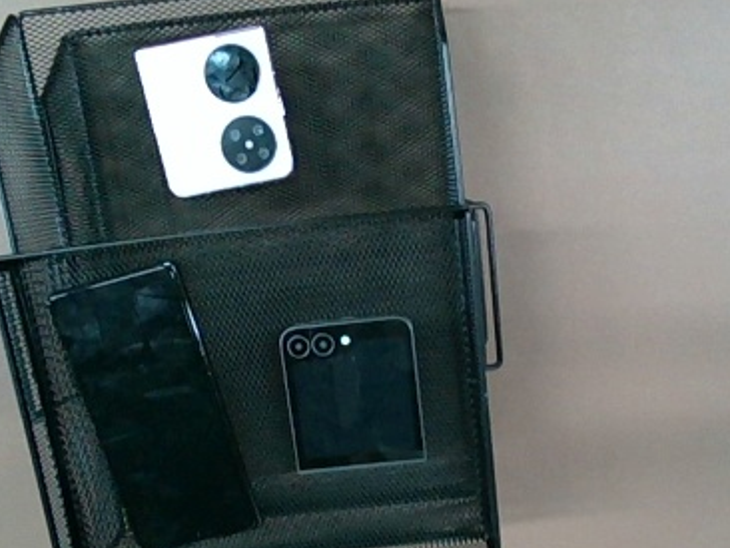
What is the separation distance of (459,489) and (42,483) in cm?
26.2

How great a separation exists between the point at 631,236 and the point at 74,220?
0.372 m

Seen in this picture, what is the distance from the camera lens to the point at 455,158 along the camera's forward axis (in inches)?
17.76

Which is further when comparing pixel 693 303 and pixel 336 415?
pixel 693 303

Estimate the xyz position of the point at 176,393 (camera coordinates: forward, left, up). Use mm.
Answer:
(427, 103, -66)

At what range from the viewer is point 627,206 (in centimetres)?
53.5

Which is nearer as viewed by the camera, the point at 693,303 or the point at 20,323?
the point at 20,323

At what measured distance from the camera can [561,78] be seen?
52.7 centimetres

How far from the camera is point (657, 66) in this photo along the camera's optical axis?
0.524 metres

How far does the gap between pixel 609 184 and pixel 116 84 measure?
1.111 ft

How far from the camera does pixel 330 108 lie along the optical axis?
21.04 inches

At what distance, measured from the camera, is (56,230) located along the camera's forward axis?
481 mm

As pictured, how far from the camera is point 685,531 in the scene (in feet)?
1.842

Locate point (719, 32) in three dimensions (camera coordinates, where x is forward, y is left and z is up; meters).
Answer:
(0.519, -0.239, 0.162)

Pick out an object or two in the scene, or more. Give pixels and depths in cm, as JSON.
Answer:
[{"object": "rack", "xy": [246, 289], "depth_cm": 43.5}]

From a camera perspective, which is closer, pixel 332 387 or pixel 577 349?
pixel 332 387

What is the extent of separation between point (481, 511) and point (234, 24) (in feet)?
1.148

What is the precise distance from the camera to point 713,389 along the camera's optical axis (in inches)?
21.55
